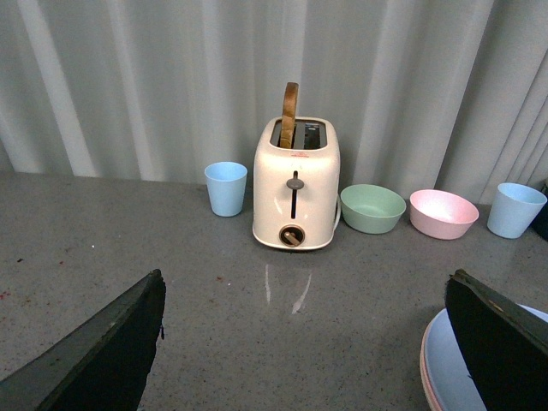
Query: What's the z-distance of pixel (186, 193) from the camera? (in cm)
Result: Approximately 72.7 centimetres
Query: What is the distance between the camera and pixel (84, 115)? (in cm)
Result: Approximately 71.0 centimetres
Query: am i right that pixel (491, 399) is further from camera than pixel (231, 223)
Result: No
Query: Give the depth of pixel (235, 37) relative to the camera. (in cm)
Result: Approximately 60.9 centimetres
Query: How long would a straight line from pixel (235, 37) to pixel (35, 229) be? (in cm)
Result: Approximately 49.3 centimetres
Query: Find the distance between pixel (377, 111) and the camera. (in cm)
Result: Approximately 63.7 centimetres
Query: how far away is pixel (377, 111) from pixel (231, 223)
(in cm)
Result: Approximately 34.2 centimetres
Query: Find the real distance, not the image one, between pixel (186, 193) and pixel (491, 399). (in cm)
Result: Approximately 69.2 centimetres
